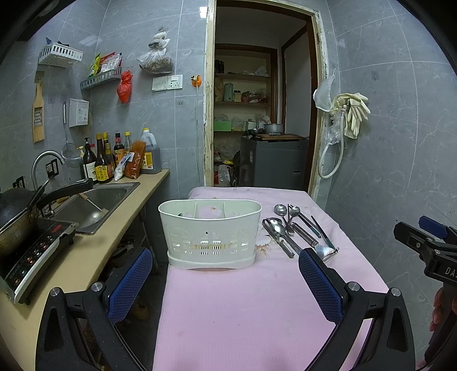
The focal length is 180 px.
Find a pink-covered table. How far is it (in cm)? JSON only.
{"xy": [243, 308], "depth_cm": 25.4}
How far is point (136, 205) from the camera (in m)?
0.558
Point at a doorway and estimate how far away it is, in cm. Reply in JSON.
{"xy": [257, 114], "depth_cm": 207.4}
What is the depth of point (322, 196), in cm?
110.4
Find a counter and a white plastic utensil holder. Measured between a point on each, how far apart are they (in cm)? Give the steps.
Counter: pixel (94, 245), depth ~ 35.0 cm
White plastic utensil holder: pixel (210, 235), depth ~ 29.6 cm
Offset in the image plane ~ 31.6 cm
Depth offset = 35.0 - 29.6 = 5.4 cm
Distance = sqrt(offset in the image plane**2 + depth offset**2) = sqrt(31.6**2 + 5.4**2) = 32.1 cm
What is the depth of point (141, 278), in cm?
8.7
